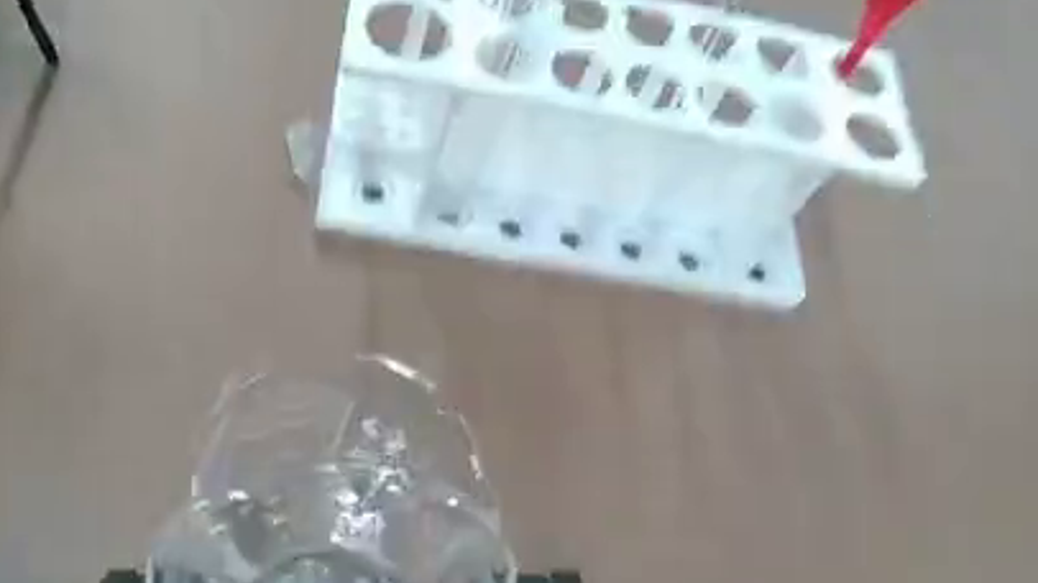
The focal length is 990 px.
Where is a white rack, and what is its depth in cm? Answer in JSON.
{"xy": [558, 124], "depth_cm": 36.7}
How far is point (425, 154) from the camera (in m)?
0.42
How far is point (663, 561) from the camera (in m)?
0.37
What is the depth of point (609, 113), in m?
0.35
